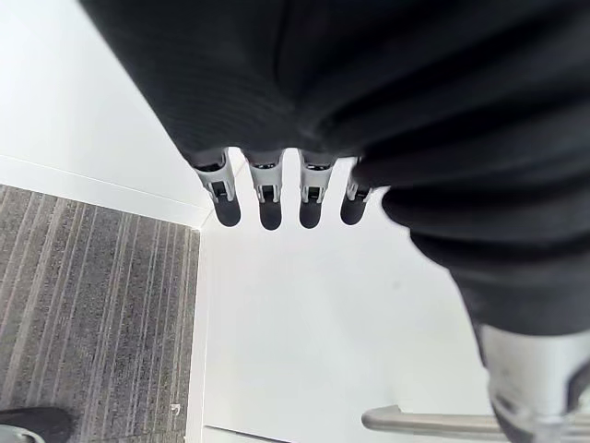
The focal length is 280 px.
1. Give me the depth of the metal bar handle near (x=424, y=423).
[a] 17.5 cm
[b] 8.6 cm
a
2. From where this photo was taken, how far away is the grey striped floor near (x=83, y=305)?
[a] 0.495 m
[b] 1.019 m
a
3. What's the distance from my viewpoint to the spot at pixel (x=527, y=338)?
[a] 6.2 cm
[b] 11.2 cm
a
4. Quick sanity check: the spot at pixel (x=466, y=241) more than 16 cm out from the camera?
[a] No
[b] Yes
a
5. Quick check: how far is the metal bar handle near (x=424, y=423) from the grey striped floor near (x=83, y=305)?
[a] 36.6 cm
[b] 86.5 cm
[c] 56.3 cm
c
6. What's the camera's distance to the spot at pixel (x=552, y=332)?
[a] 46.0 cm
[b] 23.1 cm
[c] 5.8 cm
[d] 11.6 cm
c
